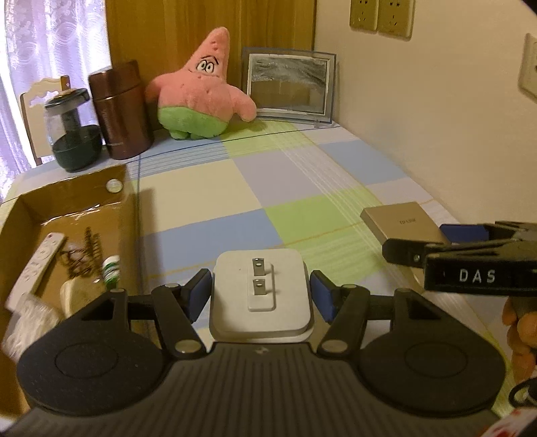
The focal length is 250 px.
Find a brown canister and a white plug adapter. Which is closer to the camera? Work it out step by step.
Brown canister: pixel (116, 87), depth: about 37.0 cm
White plug adapter: pixel (260, 299), depth: about 12.4 cm
Comparison: 12.4 < 37.0
Closer: white plug adapter
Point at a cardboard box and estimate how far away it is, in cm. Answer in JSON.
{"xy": [71, 205], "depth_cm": 31.7}
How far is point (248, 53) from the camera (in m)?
0.50
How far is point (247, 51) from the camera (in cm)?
49.7
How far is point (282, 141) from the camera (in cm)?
48.9
